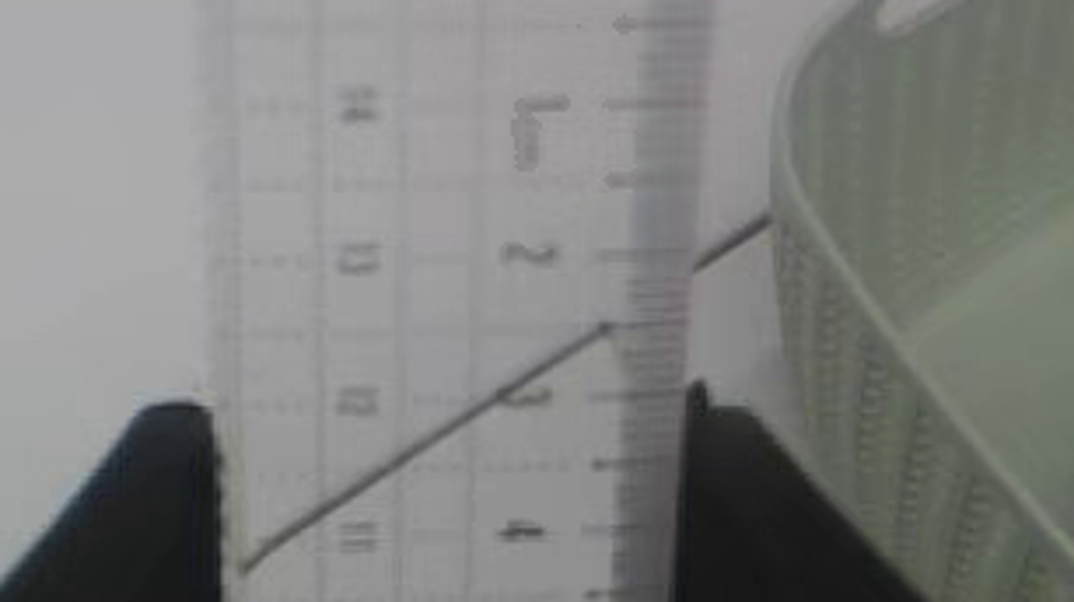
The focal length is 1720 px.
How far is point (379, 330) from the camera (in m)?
0.11
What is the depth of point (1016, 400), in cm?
32.1
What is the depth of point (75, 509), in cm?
10.3
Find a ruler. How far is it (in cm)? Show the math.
Position in the image: (456, 57)
Edge pixels: (222, 414), (680, 414)
Size in the image = 680 - 222 = 458 px
Physical size: about 3.0 cm
Distance from the camera = focal length * physical size / size in the image = 1720 * 3.0 / 458 = 11.3 cm
